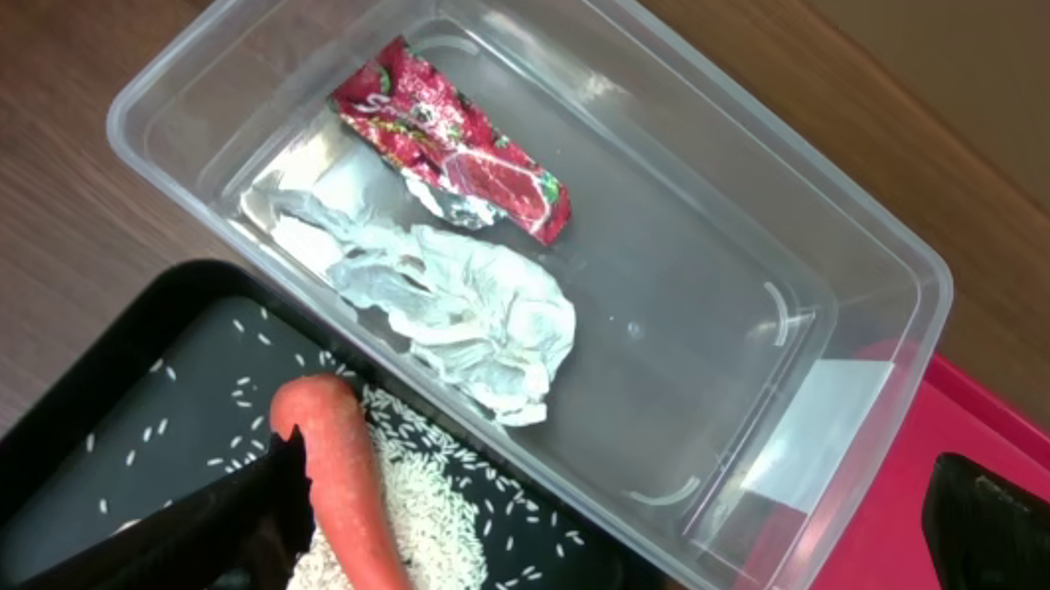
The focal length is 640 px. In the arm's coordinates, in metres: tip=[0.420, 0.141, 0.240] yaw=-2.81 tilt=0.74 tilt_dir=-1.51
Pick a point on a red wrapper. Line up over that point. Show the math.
Red wrapper: pixel (401, 103)
Going straight down, the gripper lands at: (513, 445)
Offset right in the picture ≈ -0.063 m
Offset up in the picture ≈ 0.173 m
Picture right, in the arm's axes = (cos(yaw), sin(yaw)) = (cos(-2.81), sin(-2.81)) = (-0.946, -0.326)
Picture up, in the arm's axes = (-sin(yaw), cos(yaw)) = (0.326, -0.946)
Move = offset right * picture right + offset up * picture up = -0.063 * (-0.946, -0.326) + 0.173 * (0.326, -0.946) = (0.116, -0.143) m
New position = tip + move = (0.420, 0.141) + (0.116, -0.143) = (0.536, -0.002) m
Length of the move = sqrt(0.116^2 + (-0.143)^2) = 0.184 m
Already lined up (within 0.02 m)? 0.184 >= 0.02, so no
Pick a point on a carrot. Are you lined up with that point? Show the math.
Carrot: pixel (316, 407)
Going straight down, the gripper lands at: (513, 445)
Offset right in the picture ≈ -0.082 m
Offset up in the picture ≈ 0.013 m
Picture right, in the arm's axes = (cos(yaw), sin(yaw)) = (cos(-2.81), sin(-2.81)) = (-0.946, -0.326)
Picture up, in the arm's axes = (-sin(yaw), cos(yaw)) = (0.326, -0.946)
Move = offset right * picture right + offset up * picture up = -0.082 * (-0.946, -0.326) + 0.013 * (0.326, -0.946) = (0.082, 0.014) m
New position = tip + move = (0.420, 0.141) + (0.082, 0.014) = (0.502, 0.155) m
Length of the move = sqrt(0.082^2 + 0.014^2) = 0.083 m
Lined up (within 0.02 m)? 0.083 >= 0.02, so no
